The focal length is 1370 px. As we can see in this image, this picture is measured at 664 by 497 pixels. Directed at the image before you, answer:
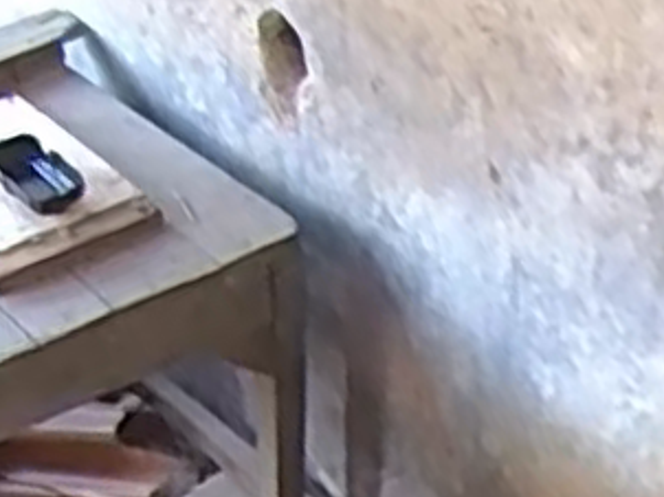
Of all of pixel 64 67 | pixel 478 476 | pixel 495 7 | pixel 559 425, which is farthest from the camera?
pixel 64 67

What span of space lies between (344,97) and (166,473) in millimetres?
527

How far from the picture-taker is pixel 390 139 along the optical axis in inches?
41.95

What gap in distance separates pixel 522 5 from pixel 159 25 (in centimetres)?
52.0

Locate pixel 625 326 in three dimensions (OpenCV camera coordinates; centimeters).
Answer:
(20.2, 5.4, 95.0)

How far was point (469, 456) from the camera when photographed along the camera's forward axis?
1.164m

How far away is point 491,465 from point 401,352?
0.123 m

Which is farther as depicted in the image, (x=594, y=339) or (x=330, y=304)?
(x=330, y=304)

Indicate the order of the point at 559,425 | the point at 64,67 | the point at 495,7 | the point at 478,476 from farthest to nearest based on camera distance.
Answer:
the point at 64,67
the point at 478,476
the point at 559,425
the point at 495,7

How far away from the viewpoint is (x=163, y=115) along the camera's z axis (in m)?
1.289

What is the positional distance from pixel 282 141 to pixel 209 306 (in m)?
0.180

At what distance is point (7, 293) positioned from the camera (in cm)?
105.3

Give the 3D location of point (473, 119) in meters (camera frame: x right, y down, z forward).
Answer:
(0.101, -0.092, 0.994)

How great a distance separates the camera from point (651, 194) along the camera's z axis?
34.62 inches

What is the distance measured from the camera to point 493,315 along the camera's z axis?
1.056 metres

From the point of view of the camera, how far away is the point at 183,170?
3.910 feet

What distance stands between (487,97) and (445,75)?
0.039m

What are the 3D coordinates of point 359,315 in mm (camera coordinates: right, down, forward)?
(24, 59, 1192)

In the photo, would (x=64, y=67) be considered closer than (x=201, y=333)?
No

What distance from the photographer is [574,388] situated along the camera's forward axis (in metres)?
1.019

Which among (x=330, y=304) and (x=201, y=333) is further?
(x=330, y=304)

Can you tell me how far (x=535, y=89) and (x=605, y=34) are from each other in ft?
0.253

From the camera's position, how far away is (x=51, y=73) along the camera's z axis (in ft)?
4.391
